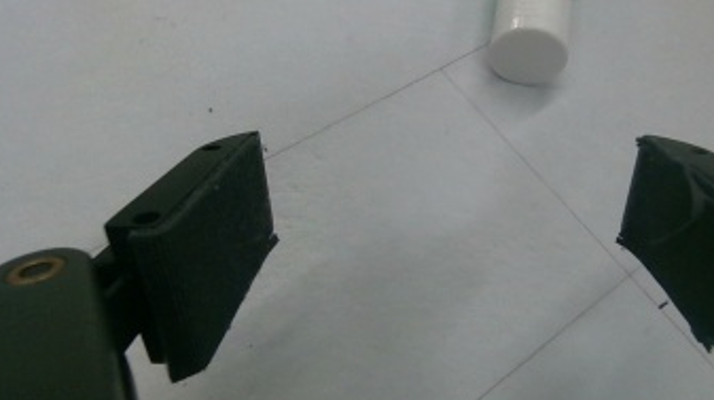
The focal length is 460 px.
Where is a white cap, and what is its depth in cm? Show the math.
Position in the image: (530, 28)
Edge pixels: (494, 26), (566, 32)
Apparent size = √((566 − 494)² + (32 − 26)²) = 72 px
Real size ≈ 2.2 cm
Depth = focal length × real size ÷ apparent size = 460 × 2.2 ÷ 72 = 14.1 cm
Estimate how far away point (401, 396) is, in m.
0.12
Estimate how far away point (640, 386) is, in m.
0.12
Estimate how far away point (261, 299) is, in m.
0.12
